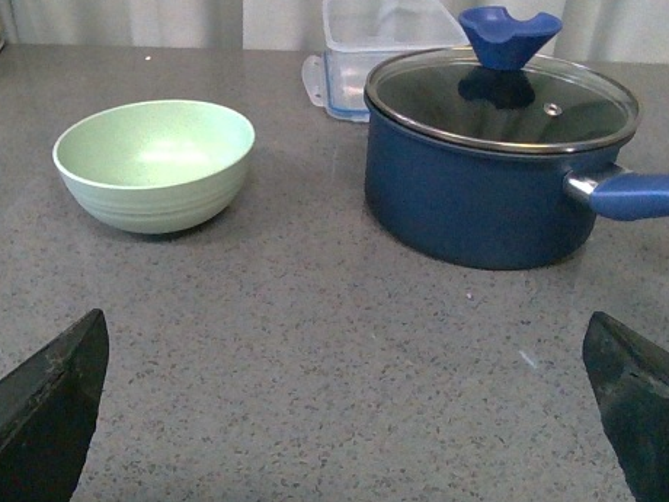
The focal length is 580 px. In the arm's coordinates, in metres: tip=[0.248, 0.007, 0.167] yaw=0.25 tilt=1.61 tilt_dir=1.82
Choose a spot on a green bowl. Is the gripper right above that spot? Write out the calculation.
Green bowl: pixel (151, 168)
Spot straight below the gripper: below the picture
Gap right in the picture ≈ -0.115 m
Gap up in the picture ≈ 0.319 m
Picture right, in the arm's axes = (cos(yaw), sin(yaw)) = (cos(0.25), sin(0.25)) = (0.969, 0.247)
Picture up, in the arm's axes = (-sin(yaw), cos(yaw)) = (-0.247, 0.969)
Move = gap right · picture right + gap up · picture up = -0.115 · (0.969, 0.247) + 0.319 · (-0.247, 0.969) = (-0.190, 0.281) m
Target = tip + move = (0.248, 0.007) + (-0.190, 0.281) = (0.058, 0.288) m
Length of the move = √((-0.190)² + 0.281²) = 0.339 m
Lined up (within 0.02 m)? 0.339 ≥ 0.02, so no
